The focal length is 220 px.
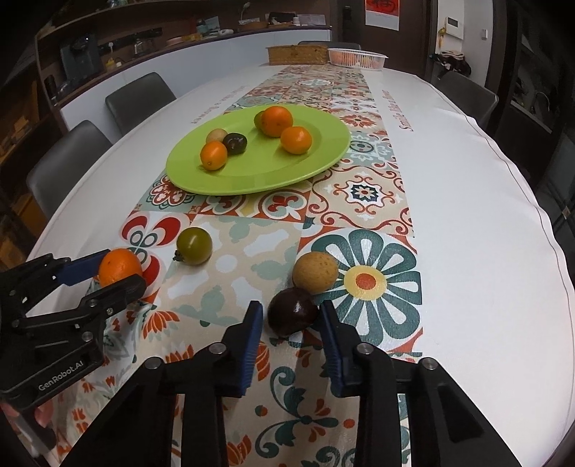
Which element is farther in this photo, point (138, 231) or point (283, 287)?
point (138, 231)

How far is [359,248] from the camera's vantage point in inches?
6.20

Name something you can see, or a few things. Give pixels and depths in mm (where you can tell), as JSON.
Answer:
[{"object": "dark purple fruit", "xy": [292, 311], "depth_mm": 113}, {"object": "green plate", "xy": [306, 158], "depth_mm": 215}, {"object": "green tomato-like fruit", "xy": [194, 245], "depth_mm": 142}, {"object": "large orange", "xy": [119, 267], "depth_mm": 125}, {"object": "wicker box", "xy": [297, 55]}, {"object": "white basket", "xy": [358, 58]}]

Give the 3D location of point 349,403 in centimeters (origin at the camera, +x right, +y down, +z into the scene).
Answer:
(3.2, 8.7, 9.8)

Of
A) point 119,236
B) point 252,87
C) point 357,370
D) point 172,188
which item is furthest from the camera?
point 252,87

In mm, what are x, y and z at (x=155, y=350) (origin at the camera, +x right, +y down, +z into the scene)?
(-93, 71, 120)

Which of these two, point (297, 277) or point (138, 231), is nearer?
point (297, 277)

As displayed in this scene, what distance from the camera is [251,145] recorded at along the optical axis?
9.73 inches

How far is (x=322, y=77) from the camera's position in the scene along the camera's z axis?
1.658ft

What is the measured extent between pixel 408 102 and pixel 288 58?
0.643 meters

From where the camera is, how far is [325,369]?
11.2cm

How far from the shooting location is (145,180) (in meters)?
0.240

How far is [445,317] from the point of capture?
0.120 m

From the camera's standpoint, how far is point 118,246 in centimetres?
17.6

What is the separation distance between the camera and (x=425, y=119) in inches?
12.38

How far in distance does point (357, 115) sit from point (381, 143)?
0.323ft

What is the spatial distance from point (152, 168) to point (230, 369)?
299 millimetres

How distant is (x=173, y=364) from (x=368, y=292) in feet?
0.392
